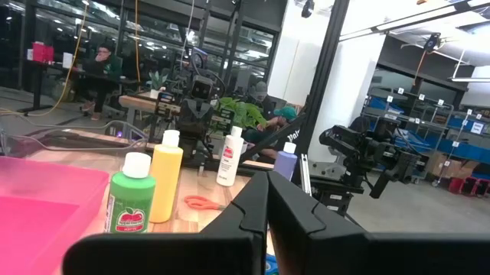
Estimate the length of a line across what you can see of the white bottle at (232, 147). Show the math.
Physical size: about 16.3 cm
Endpoints: (224, 185), (237, 127)
Size in pixels = sqrt((237 - 224)^2 + (185 - 127)^2) = 59 px
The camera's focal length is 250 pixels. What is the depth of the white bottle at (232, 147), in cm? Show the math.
Depth = focal length * physical size / size in pixels = 250 * 16.3 / 59 = 69.1 cm
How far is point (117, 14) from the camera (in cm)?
345.6
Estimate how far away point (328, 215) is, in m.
0.067
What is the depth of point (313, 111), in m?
0.807
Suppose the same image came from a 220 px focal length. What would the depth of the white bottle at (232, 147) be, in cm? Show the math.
Depth = focal length * physical size / size in pixels = 220 * 16.3 / 59 = 60.8 cm
